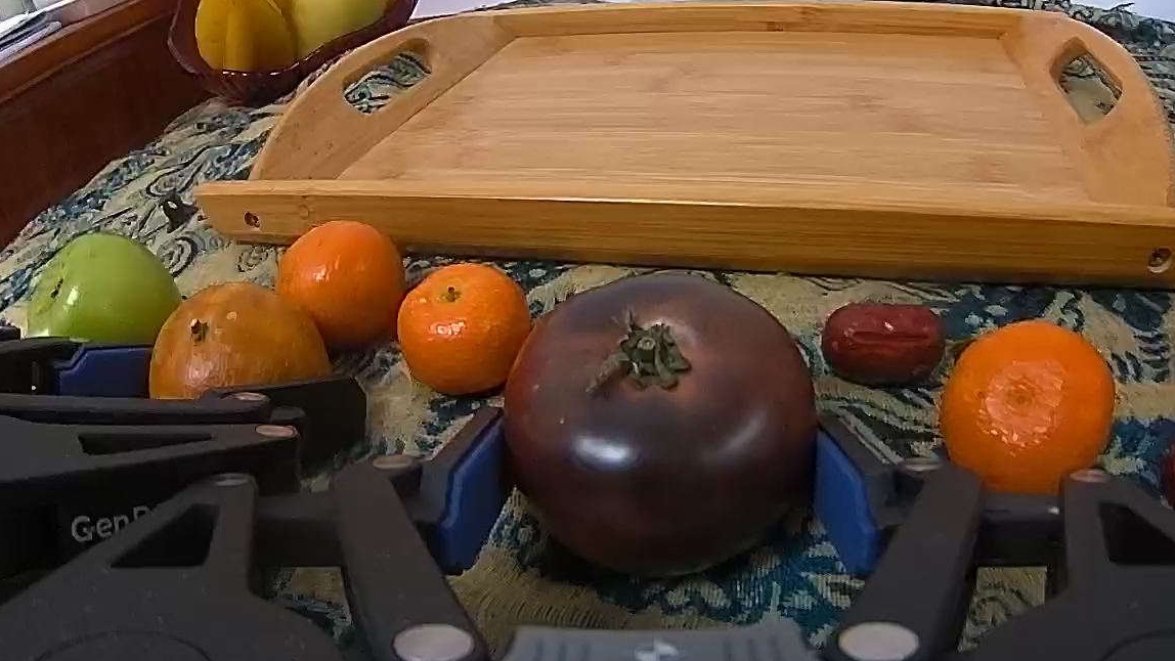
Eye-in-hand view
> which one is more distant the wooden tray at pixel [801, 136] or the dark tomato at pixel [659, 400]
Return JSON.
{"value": "wooden tray"}
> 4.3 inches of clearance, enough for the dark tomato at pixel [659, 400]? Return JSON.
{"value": true}
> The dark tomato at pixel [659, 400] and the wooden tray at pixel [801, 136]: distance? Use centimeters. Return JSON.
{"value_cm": 19.7}
